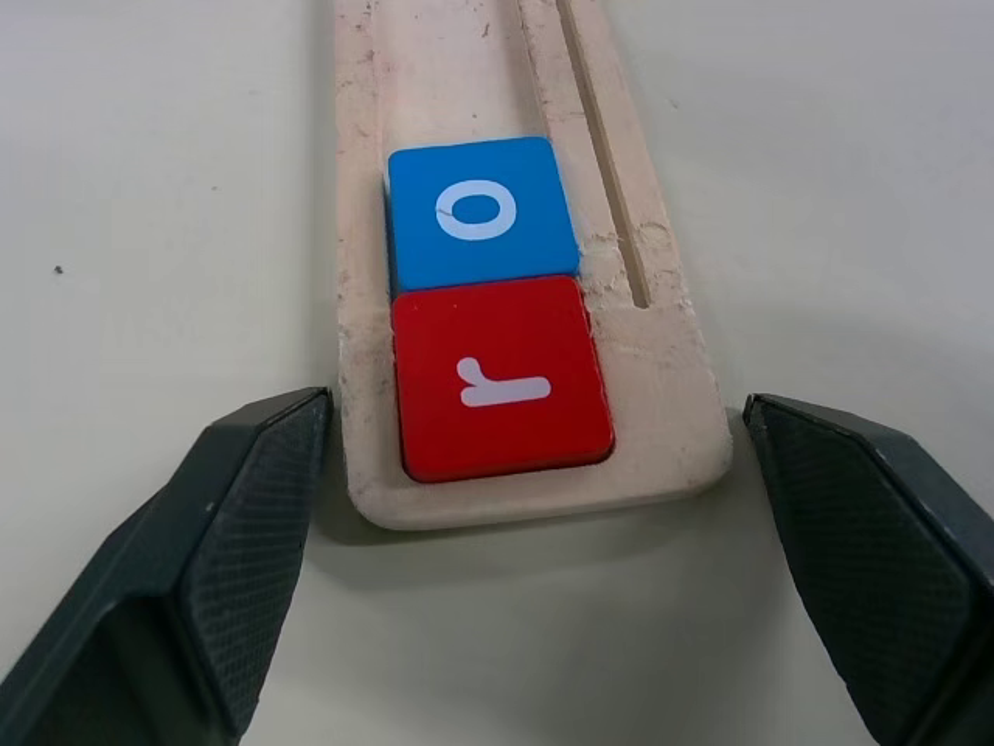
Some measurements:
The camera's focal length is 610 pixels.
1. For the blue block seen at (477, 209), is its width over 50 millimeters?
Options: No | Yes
No
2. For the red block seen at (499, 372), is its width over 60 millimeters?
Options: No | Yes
No
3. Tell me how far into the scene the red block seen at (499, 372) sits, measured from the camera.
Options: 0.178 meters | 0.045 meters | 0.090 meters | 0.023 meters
0.090 meters
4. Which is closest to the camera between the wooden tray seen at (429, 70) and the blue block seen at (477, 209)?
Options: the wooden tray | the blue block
the blue block
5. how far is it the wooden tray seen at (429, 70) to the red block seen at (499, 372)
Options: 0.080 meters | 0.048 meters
0.080 meters
